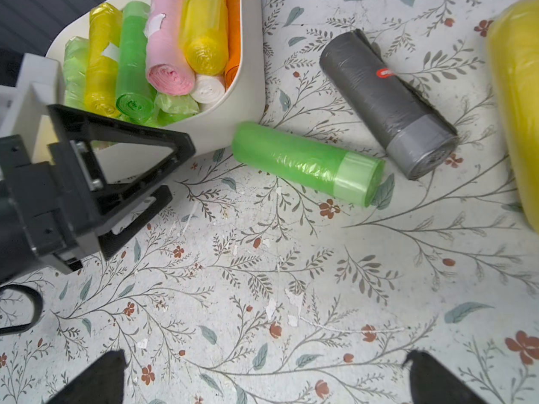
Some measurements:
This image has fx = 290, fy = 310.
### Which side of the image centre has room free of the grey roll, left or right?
Left.

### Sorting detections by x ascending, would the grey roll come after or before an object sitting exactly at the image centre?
After.

